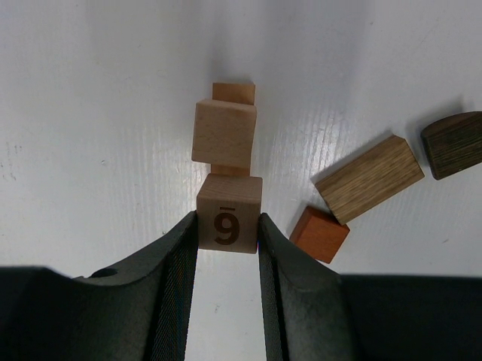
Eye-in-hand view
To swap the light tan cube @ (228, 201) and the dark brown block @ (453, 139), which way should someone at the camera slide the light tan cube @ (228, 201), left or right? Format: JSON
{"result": "right"}
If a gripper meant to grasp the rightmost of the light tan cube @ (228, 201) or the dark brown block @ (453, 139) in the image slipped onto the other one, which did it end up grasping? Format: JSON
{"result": "the light tan cube"}
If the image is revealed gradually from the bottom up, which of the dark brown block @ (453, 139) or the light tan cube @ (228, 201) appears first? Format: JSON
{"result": "the light tan cube"}
